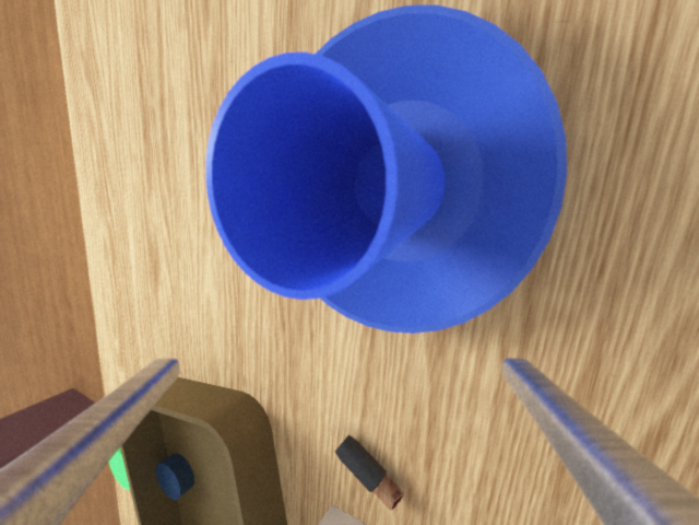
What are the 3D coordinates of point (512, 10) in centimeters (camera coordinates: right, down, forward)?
(6.7, -10.3, 14.4)

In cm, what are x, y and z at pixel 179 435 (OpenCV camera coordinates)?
(-16.0, 16.3, 33.1)

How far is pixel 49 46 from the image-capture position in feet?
5.68

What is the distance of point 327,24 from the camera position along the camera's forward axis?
18.5 centimetres

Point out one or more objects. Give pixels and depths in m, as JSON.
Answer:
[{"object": "tray", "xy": [206, 458], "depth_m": 0.315}, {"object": "cup", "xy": [315, 176], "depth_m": 0.161}, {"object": "plug", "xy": [368, 471], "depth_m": 0.213}, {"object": "plate", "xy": [478, 153], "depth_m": 0.157}, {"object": "cap", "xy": [175, 476], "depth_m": 0.319}]

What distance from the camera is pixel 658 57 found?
0.413 ft

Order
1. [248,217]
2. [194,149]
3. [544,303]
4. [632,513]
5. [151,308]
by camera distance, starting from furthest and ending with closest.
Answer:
[151,308] → [194,149] → [544,303] → [248,217] → [632,513]

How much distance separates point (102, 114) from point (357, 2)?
250 millimetres

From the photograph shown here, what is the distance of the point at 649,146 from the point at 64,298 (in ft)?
9.17

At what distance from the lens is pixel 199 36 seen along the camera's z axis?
0.23 meters

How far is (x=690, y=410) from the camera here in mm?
140

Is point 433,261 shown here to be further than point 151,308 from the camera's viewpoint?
No

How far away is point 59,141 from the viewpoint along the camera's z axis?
1857mm

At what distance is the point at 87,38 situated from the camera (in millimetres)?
290

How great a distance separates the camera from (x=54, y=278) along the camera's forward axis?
2207 millimetres

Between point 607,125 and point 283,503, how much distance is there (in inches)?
12.60

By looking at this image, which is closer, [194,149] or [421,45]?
[421,45]

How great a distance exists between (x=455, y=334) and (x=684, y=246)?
3.81 inches
